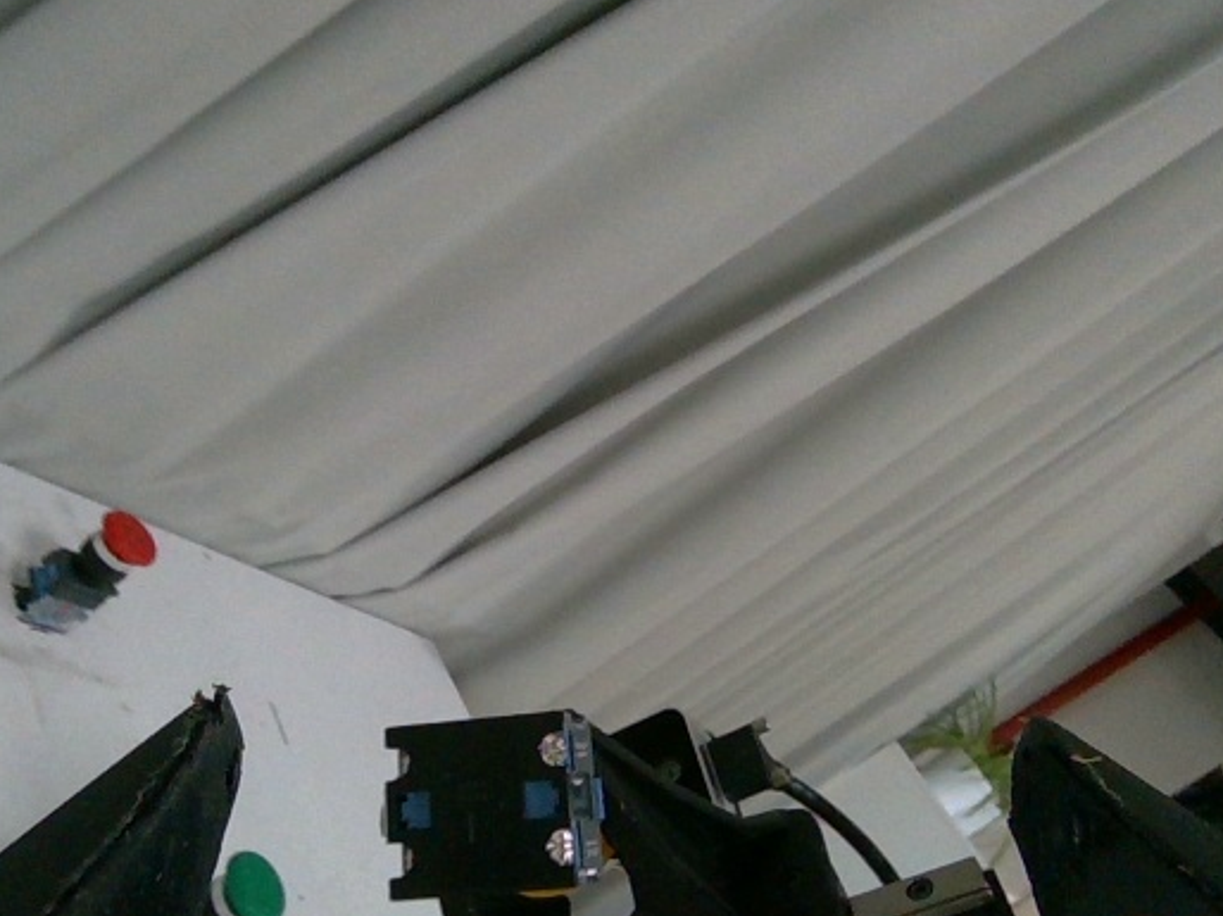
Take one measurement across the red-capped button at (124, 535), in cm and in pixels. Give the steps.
Real span ≈ 3.6 cm
Endpoints: (105, 515), (150, 561)
Span in pixels = sqrt((150 - 105)^2 + (561 - 515)^2) = 64 px
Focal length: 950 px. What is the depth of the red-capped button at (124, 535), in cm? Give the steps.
Distance = focal length * real span / span in pixels = 950 * 3.6 / 64 = 53.4 cm
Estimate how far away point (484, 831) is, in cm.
16.9
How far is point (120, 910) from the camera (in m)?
0.077
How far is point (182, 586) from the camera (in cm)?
70.9
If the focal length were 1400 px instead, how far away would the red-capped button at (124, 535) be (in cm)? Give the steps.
Distance = focal length * real span / span in pixels = 1400 * 3.6 / 64 = 78.8 cm
